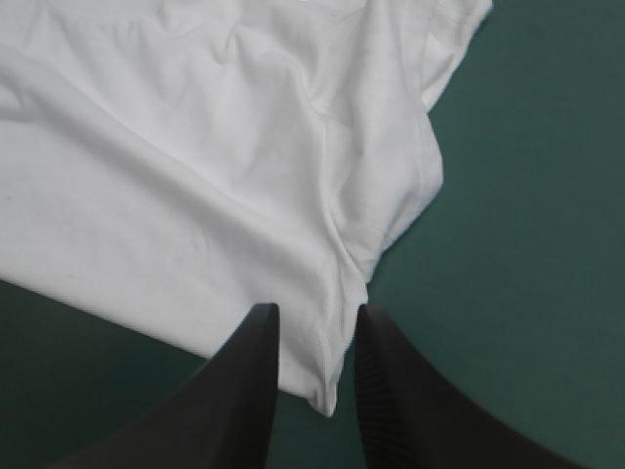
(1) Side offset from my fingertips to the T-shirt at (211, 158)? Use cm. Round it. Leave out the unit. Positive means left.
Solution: 7
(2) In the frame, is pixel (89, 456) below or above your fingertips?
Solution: below
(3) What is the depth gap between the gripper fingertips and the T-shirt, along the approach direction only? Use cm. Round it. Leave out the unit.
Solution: 22
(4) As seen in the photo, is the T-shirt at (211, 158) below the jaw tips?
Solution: no
